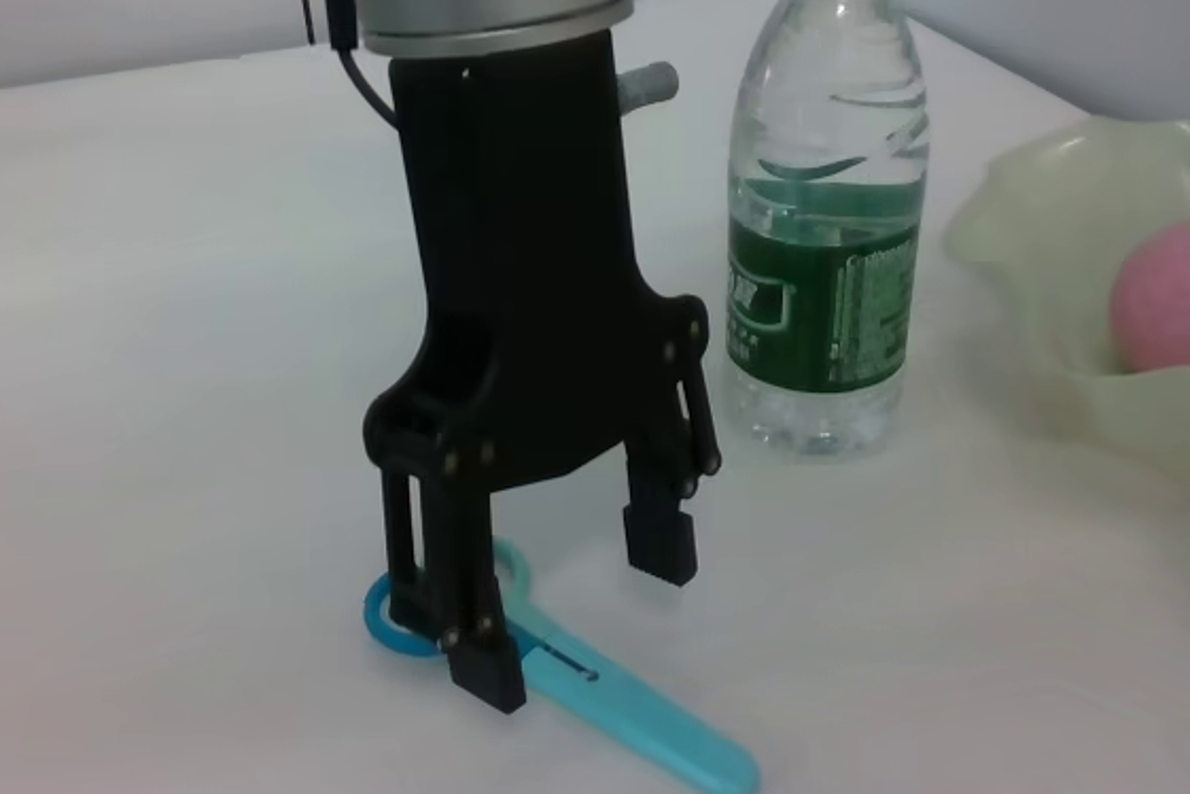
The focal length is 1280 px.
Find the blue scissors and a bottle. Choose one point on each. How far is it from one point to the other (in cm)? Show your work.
Blue scissors: at (561, 667), depth ≈ 34.5 cm
Bottle: at (830, 153), depth ≈ 37.6 cm
Offset in the image plane ≈ 16.2 cm
Depth offset = 37.6 - 34.5 = 3.1 cm
Total distance = sqrt(offset in the image plane^2 + depth offset^2) = sqrt(16.2^2 + 3.1^2) = 16.5 cm
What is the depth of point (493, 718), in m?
0.34
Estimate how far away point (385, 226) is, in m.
0.60
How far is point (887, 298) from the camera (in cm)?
39.7
